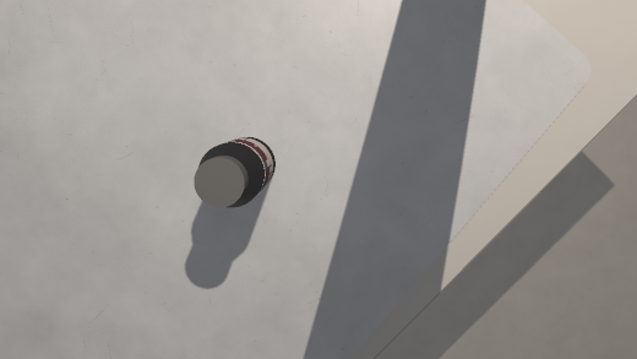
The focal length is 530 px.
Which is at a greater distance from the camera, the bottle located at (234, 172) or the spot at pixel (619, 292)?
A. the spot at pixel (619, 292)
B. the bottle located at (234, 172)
A
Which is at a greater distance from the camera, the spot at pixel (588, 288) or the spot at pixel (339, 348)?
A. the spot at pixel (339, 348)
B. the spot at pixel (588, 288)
B
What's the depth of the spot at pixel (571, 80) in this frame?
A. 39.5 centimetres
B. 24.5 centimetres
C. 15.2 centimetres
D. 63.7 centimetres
A
